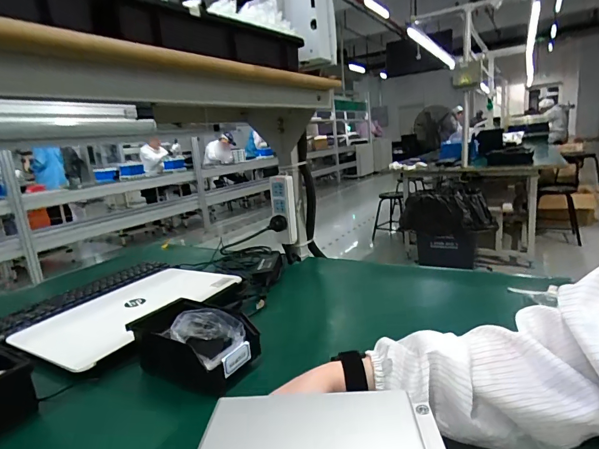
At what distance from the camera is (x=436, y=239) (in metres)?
2.569

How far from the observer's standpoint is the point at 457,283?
0.772 metres

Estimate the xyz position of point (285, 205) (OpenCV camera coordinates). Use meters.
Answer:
(-0.035, -0.047, 0.935)

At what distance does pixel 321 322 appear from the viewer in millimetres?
714

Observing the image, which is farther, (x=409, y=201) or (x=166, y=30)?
(x=409, y=201)

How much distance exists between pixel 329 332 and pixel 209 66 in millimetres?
494

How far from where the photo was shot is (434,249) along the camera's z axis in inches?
101.84

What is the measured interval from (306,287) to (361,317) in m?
0.139

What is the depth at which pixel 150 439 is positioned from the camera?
1.452 ft

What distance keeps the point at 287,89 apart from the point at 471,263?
92.96 inches

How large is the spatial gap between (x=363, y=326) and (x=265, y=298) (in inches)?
7.85

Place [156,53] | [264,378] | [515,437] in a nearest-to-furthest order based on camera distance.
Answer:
1. [515,437]
2. [156,53]
3. [264,378]

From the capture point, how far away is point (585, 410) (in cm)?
31.0

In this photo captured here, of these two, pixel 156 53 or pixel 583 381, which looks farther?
pixel 156 53

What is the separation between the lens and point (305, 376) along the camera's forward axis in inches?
14.80

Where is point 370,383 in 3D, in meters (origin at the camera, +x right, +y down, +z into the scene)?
(0.068, 0.153, 0.365)

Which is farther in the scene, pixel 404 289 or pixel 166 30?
pixel 404 289

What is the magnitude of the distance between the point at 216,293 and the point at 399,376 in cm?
50.2

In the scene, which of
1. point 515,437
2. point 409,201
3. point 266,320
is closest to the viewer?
point 515,437

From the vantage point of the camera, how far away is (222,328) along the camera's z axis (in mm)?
572

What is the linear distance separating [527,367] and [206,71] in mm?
501

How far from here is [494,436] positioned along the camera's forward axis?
0.334 metres

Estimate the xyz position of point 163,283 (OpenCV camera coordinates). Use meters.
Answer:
(-0.305, 0.133, 0.849)
